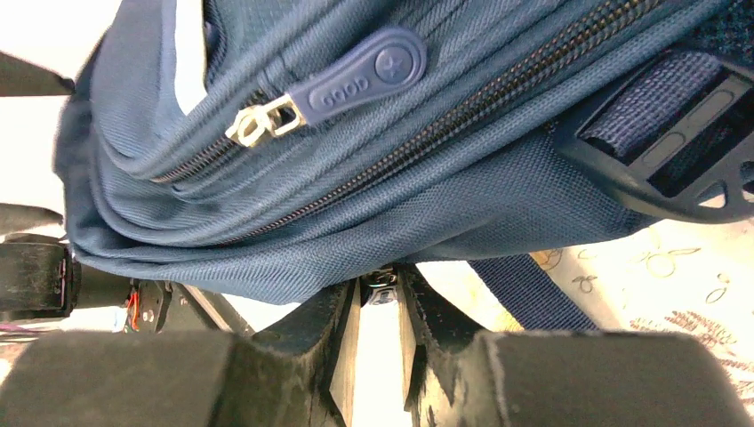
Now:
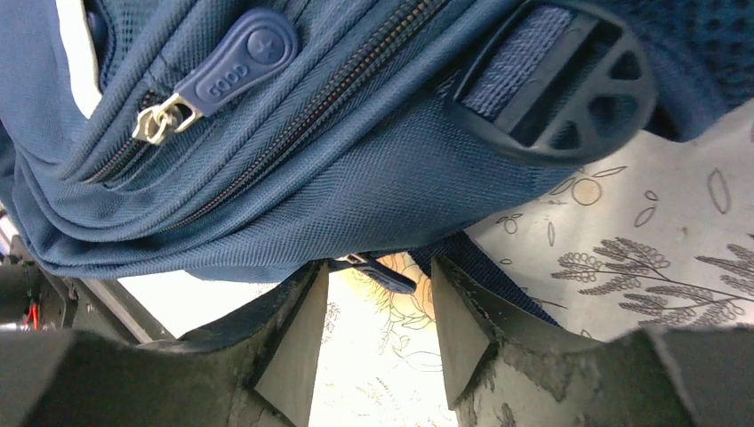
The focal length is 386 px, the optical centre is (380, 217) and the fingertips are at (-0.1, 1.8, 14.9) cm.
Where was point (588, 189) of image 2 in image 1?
[662, 263]
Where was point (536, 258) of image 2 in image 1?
[608, 316]
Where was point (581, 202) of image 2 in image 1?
[655, 274]
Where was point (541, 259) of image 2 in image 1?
[613, 318]
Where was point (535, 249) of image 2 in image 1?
[607, 308]
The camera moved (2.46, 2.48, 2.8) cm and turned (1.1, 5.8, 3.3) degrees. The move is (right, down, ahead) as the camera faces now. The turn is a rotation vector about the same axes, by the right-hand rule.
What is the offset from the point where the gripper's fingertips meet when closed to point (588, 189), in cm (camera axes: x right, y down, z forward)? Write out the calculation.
Match in image 1: (662, 263)
Lens distortion: small
Without the rotation = (662, 263) rotated by (-1.1, -5.8, -3.3) degrees = (609, 253)
Shift in y = 253 - 189 = 64 px
Pixels from centre = 253 - 217 = 36 px
Depth = (focal length · move down - pixels from centre · move ahead) / shift = (386 · 2.48 - 36 · 2.8) / 64 = (957.28 - 100.8) / 64 = 856.48 / 64 = 13.4 cm
Right of the camera = (x - centre x) · depth / focal length = (588 - 380) · 13.4 / 386 = 7.2 cm
Down from the camera = (y - centre y) · depth / focal length = (189 - 217) · 13.4 / 386 = -1.0 cm
Offset = (right, down, depth) - fingertips = (7.2, -1.0, 13.4) - (-0.1, 1.8, 14.9) = (7.3, -2.8, -1.5) cm
Between the fingers? no
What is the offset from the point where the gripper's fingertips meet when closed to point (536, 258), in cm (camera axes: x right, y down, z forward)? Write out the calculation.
Match in image 1: (608, 316)
Lens distortion: small
Without the rotation = (608, 316) rotated by (-1.1, -5.8, -3.3) degrees = (564, 307)
Shift in y = 307 - 258 = 49 px
Pixels from centre = 307 - 217 = 90 px
Depth = (focal length · move down - pixels from centre · move ahead) / shift = (386 · 2.48 - 90 · 2.8) / 49 = (957.28 - 252) / 49 = 705.28 / 49 = 14.4 cm
Right of the camera = (x - centre x) · depth / focal length = (536 - 380) · 14.4 / 386 = 5.8 cm
Down from the camera = (y - centre y) · depth / focal length = (258 - 217) · 14.4 / 386 = 1.5 cm
Offset = (right, down, depth) - fingertips = (5.8, 1.5, 14.4) - (-0.1, 1.8, 14.9) = (5.9, -0.3, -0.5) cm
Between the fingers? no
